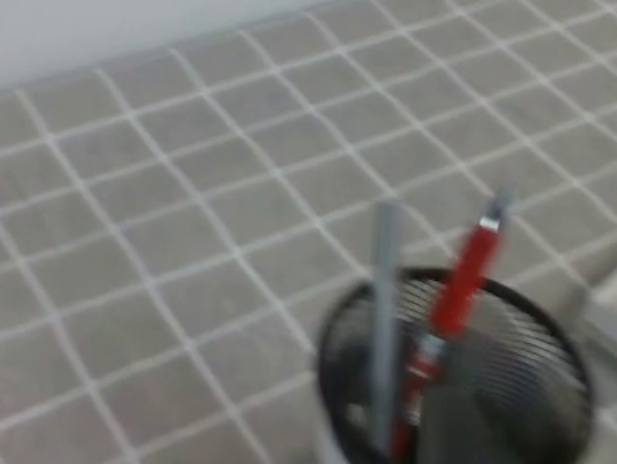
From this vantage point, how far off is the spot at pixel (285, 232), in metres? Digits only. 0.499
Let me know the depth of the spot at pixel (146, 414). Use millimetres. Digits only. 418
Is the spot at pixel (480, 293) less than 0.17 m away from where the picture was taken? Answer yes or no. no
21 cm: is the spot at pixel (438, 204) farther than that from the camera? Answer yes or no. yes
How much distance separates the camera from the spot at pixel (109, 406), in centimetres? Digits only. 41.9
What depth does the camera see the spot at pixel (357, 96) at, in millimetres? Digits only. 581
